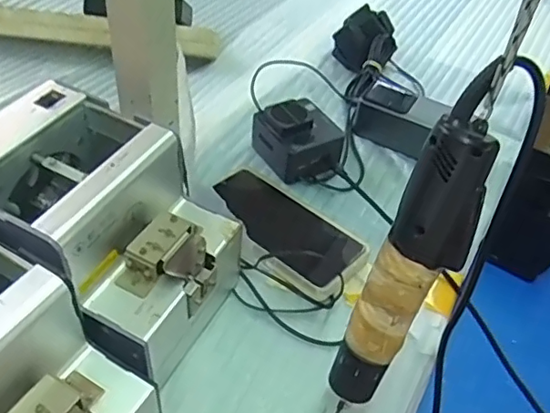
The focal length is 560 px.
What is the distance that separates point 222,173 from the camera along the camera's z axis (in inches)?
22.75

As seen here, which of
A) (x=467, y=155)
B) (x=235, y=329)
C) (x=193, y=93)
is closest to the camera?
(x=467, y=155)

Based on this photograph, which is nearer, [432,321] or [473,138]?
[473,138]

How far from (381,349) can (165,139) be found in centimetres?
20.9

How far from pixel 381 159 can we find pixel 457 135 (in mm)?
329

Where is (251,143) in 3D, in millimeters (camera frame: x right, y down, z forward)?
(-26, -70, 629)

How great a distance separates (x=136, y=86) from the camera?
0.496m

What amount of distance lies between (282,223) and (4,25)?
1.519 ft

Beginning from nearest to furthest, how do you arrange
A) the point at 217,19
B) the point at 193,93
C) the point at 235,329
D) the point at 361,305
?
the point at 361,305 < the point at 235,329 < the point at 193,93 < the point at 217,19

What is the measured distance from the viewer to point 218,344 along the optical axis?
44.8 centimetres

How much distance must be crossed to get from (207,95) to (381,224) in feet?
0.897

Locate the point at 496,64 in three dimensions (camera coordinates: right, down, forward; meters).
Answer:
(0.117, -0.075, 0.298)

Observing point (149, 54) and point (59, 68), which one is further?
point (59, 68)

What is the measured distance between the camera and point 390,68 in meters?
0.762

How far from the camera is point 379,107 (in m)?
0.618

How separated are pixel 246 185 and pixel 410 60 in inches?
13.35

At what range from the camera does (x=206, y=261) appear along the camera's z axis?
16.52 inches

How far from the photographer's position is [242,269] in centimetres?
49.3

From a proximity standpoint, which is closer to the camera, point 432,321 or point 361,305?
point 361,305

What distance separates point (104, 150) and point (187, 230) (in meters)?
0.113

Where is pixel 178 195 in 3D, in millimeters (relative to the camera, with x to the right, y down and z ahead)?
(-77, -9, 454)

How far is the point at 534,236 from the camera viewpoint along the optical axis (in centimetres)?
80.4

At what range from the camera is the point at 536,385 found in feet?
2.382
